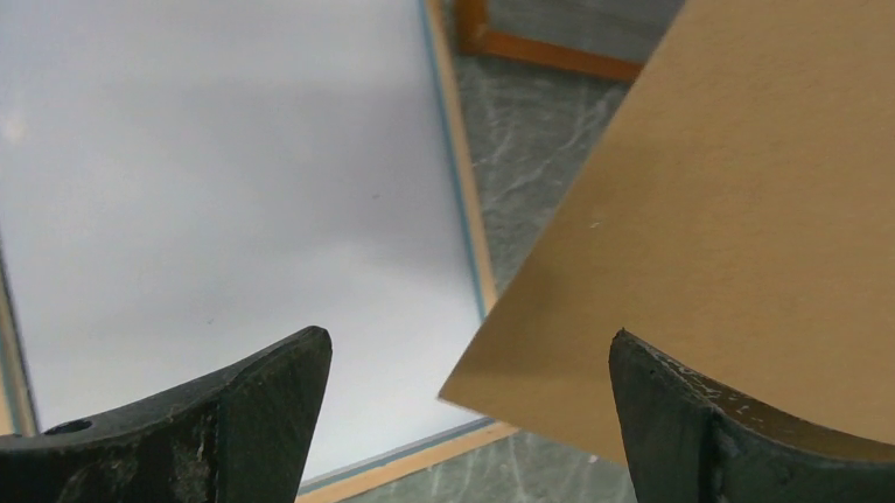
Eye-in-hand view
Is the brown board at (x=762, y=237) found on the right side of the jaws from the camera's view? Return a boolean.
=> True
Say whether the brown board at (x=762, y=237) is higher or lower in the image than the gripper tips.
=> Higher
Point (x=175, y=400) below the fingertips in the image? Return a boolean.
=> True
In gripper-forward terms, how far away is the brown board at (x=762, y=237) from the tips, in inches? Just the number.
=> 1.2
